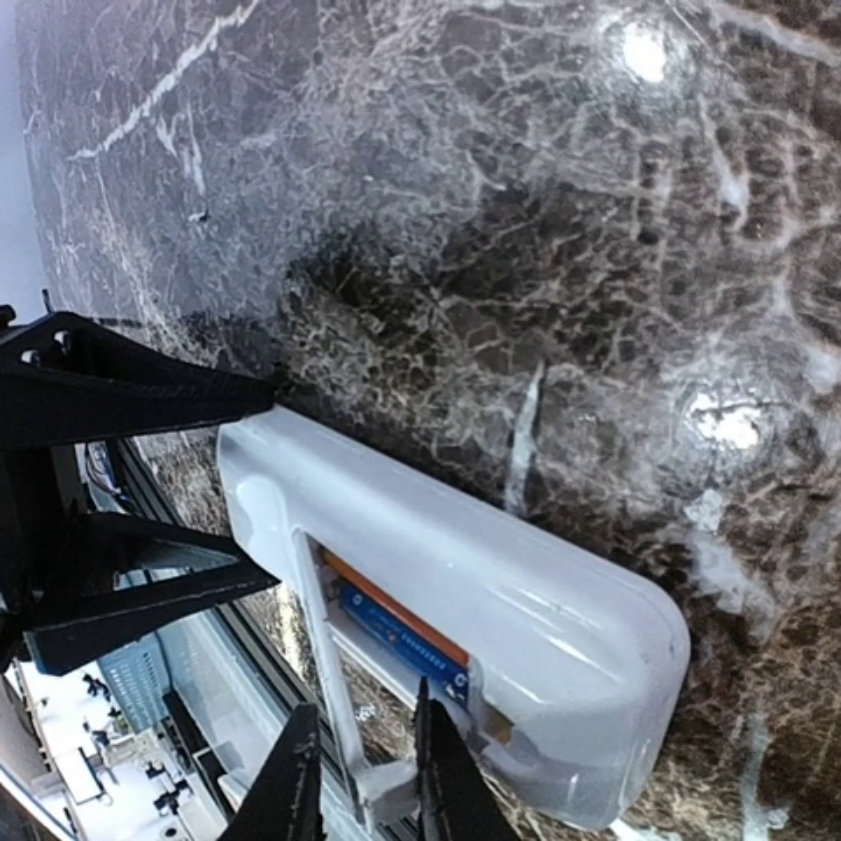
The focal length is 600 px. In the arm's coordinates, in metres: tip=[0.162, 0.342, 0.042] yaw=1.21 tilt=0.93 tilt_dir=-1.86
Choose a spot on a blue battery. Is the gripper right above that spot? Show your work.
Blue battery: at (379, 622)
Where the gripper would land: (420, 692)
Error right in the picture ≈ -0.015 m
Error up in the picture ≈ 0.005 m
Picture right, in the arm's axes = (cos(yaw), sin(yaw)) = (cos(1.21), sin(1.21)) = (0.353, 0.936)
Picture up, in the arm's axes = (-sin(yaw), cos(yaw)) = (-0.936, 0.353)
Move = error right × picture right + error up × picture up = -0.015 × (0.353, 0.936) + 0.005 × (-0.936, 0.353) = (-0.010, -0.012) m
Goal = tip + move = (0.162, 0.342) + (-0.010, -0.012) = (0.152, 0.330) m
Distance to move = √((-0.010)² + (-0.012)²) = 0.016 m
Lined up (within 0.02 m)? 0.016 < 0.02, so yes
